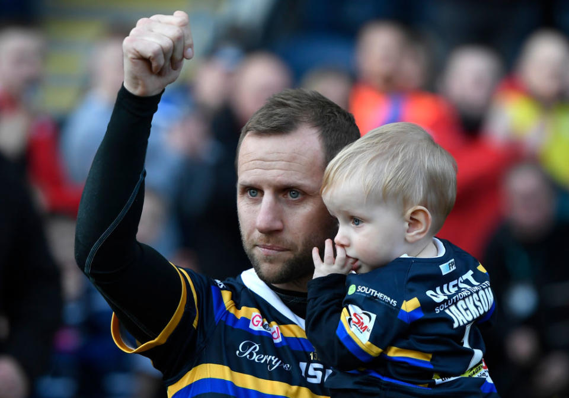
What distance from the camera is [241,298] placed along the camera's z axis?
543cm

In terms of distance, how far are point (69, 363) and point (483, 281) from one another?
646cm

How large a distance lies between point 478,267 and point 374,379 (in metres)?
0.68

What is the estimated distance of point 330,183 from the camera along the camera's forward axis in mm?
4906

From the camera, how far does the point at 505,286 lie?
35.2ft

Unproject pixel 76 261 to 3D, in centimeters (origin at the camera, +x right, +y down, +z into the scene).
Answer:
(-60, 18, 470)

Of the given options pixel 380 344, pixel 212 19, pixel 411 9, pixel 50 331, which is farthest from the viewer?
pixel 212 19

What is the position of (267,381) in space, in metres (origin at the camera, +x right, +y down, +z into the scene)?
(-0.05, 0.55, 4.97)

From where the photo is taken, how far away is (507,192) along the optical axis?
36.5 ft

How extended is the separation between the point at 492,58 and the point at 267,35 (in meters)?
5.70

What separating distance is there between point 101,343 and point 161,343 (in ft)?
20.3

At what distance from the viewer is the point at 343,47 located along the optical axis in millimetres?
16219

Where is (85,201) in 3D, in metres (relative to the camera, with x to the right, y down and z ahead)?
(-0.54, 0.01, 4.48)

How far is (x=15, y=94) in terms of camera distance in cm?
1129

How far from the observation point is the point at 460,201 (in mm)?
10883

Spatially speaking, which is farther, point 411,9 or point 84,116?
point 411,9

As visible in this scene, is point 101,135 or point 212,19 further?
point 212,19

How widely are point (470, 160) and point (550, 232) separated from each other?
76 centimetres

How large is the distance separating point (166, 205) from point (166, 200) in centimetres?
4

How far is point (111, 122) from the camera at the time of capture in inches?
175

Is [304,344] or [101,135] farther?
[101,135]

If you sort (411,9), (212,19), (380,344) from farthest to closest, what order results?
(212,19), (411,9), (380,344)

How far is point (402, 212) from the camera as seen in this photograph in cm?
474
